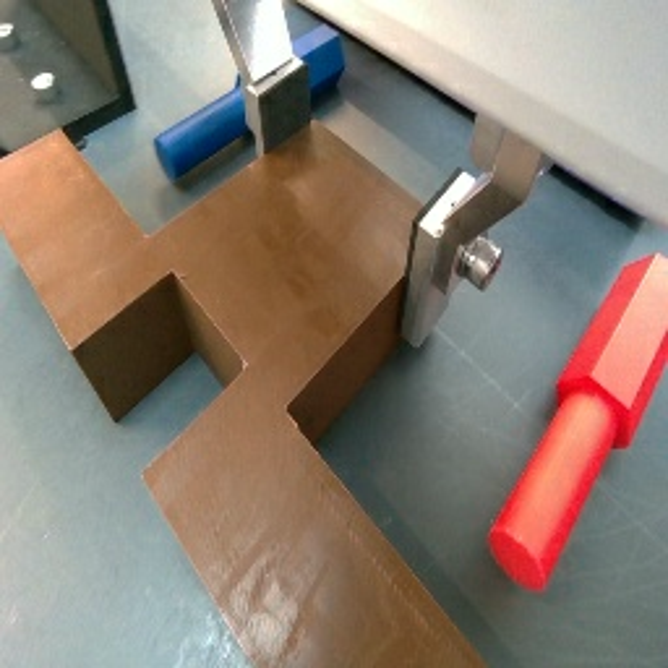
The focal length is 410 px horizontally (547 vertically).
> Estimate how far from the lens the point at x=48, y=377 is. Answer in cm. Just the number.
13.3
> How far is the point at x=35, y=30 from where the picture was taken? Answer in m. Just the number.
0.223
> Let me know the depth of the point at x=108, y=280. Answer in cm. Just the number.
11.3
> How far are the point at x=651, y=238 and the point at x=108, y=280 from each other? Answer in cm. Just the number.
20.9
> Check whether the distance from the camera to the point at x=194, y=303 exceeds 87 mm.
Yes.
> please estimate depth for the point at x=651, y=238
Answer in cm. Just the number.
17.2
